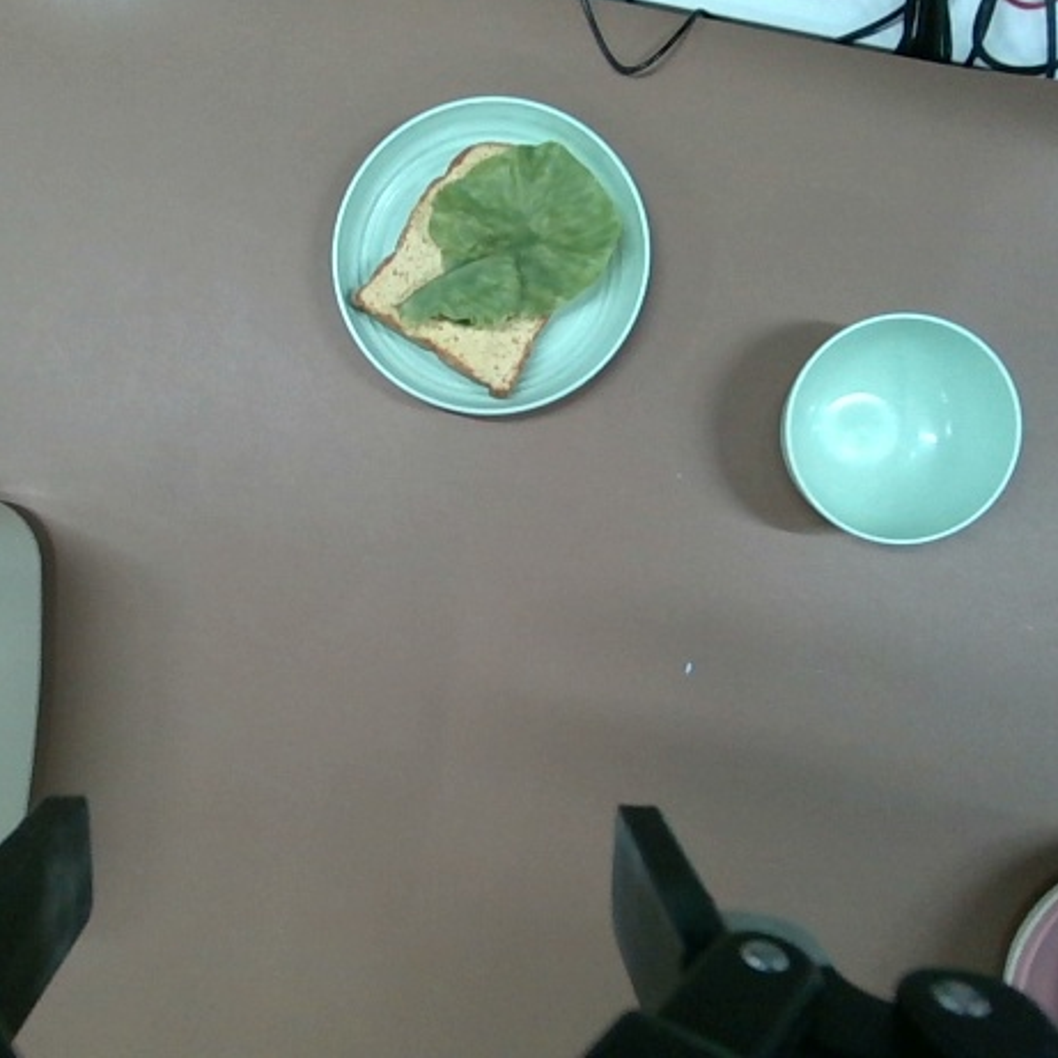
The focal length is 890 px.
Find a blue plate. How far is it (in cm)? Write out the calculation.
Pixel: (593, 324)
Edge pixels: (491, 97), (491, 414)
Apparent size = 414 - 97 = 317 px
Physical size ≈ 19.9 cm
Depth = focal length * physical size / apparent size = 890 * 19.9 / 317 = 55.9 cm
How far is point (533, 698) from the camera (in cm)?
58.4
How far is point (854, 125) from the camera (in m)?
0.56
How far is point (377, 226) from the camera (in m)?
0.57
